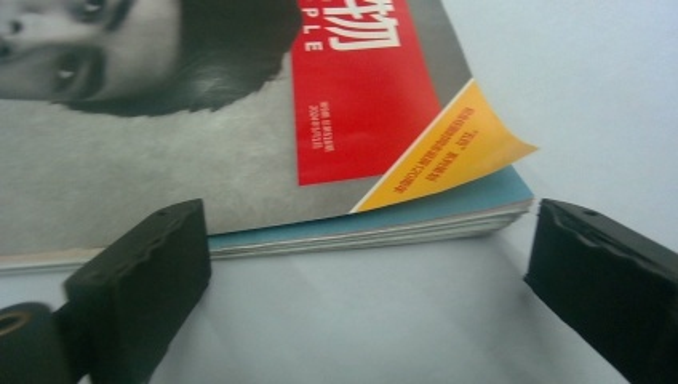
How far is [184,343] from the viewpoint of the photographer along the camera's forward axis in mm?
94

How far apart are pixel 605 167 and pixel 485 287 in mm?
62

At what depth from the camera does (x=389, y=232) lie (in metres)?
0.106

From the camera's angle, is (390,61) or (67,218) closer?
(67,218)

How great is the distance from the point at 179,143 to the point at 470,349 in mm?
107

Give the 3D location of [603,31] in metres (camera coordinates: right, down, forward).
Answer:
(0.112, -0.068, 0.146)

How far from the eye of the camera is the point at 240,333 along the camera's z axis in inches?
3.77

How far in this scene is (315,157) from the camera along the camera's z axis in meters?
0.114

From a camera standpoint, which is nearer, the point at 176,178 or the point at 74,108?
the point at 176,178

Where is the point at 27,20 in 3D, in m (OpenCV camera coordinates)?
(-0.121, -0.067, 0.135)

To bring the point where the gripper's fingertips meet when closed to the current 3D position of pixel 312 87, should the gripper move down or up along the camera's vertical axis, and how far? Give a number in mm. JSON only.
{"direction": "up", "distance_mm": 44}

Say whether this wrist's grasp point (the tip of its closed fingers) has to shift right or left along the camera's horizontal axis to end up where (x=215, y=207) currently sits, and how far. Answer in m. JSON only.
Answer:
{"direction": "left", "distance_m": 0.045}

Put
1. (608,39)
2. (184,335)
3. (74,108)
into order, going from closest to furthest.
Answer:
(184,335) → (74,108) → (608,39)

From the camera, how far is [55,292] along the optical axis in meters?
0.091

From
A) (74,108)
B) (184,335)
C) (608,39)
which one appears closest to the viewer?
(184,335)

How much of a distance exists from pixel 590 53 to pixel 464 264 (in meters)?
0.107

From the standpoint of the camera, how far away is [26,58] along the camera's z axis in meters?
0.127

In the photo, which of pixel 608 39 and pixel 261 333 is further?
pixel 608 39

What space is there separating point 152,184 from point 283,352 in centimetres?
5.8

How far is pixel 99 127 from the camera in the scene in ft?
0.383

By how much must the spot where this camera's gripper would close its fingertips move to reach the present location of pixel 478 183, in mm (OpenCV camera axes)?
(37, -9, 1)

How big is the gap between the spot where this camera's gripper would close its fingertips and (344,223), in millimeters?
10

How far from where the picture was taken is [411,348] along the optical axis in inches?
3.75

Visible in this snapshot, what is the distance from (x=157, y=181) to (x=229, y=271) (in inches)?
1.28

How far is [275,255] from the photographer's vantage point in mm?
105

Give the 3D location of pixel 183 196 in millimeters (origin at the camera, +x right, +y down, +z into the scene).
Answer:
(-42, 1, 95)

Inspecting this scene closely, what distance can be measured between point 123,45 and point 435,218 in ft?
0.430
